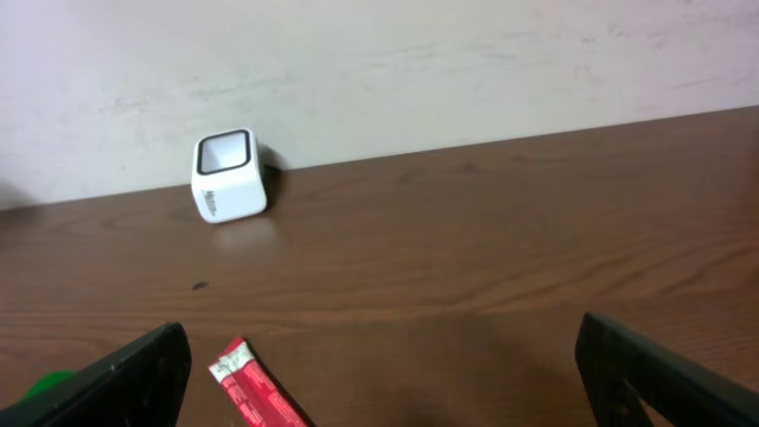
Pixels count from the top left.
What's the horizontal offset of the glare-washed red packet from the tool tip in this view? left by 0.081 m
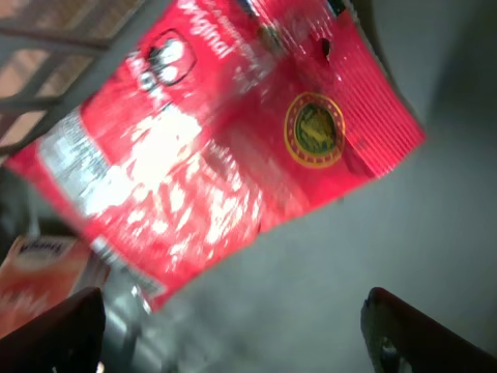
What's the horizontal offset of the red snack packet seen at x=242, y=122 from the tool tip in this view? right by 0.005 m
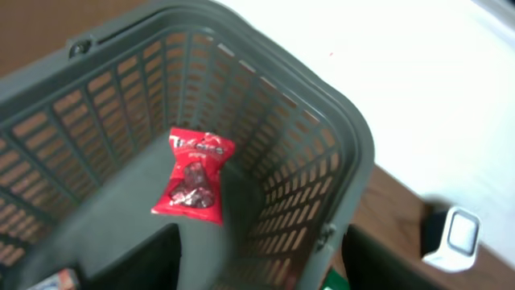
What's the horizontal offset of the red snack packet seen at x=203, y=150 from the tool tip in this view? left by 0.099 m
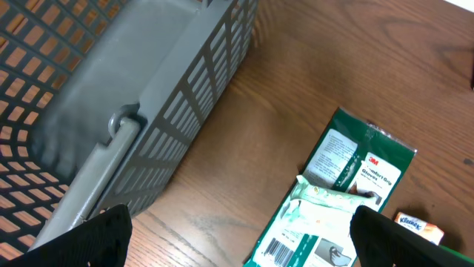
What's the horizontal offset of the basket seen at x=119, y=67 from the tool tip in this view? left by 0.201 m
